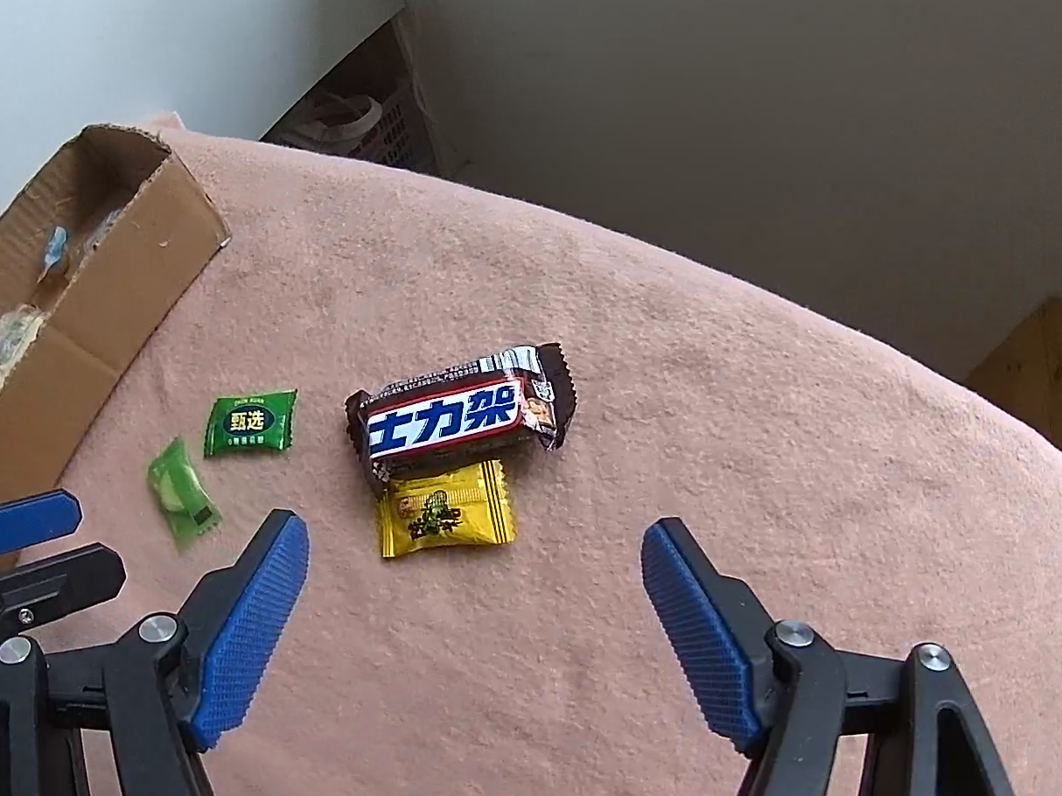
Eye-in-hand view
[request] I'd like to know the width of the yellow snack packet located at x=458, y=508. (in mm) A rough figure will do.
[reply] 23
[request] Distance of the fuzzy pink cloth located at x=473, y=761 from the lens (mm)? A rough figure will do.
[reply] 144
